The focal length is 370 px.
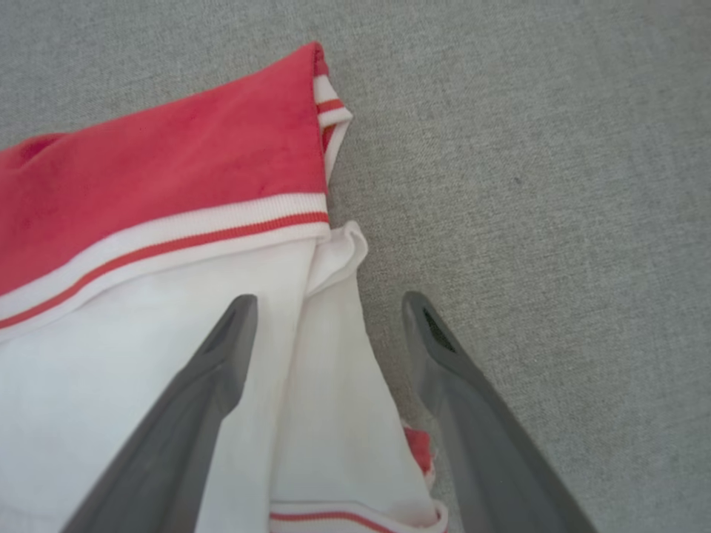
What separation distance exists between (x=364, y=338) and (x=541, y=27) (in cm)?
13.6

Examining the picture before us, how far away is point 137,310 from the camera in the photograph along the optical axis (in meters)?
0.115

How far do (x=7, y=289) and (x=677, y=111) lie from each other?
0.247 meters

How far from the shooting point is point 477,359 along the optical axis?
0.126m

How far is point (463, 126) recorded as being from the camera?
138 mm

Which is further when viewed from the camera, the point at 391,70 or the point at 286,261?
the point at 391,70

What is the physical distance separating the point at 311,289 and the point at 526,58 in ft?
0.389

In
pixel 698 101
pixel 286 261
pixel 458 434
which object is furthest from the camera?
pixel 698 101

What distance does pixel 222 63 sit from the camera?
5.92 inches

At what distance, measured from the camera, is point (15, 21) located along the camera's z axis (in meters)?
0.169

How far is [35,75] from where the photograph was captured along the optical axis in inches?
6.25

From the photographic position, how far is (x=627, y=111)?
136 millimetres

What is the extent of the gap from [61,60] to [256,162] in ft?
0.397

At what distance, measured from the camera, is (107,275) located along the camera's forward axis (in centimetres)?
11.5

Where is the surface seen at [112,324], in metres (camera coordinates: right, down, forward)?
(-0.080, 0.019, 0.115)

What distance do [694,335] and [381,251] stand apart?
0.112 meters

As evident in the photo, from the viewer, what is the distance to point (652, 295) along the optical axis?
125 millimetres

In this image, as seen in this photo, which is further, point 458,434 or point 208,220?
point 208,220

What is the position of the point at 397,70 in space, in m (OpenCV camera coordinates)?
(0.016, -0.074, 0.144)

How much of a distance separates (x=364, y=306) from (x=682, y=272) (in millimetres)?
110

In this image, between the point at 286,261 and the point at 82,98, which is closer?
the point at 286,261

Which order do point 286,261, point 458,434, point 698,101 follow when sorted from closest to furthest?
point 458,434, point 286,261, point 698,101

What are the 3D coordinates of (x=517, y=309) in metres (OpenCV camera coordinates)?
(0.056, 0.015, 0.127)
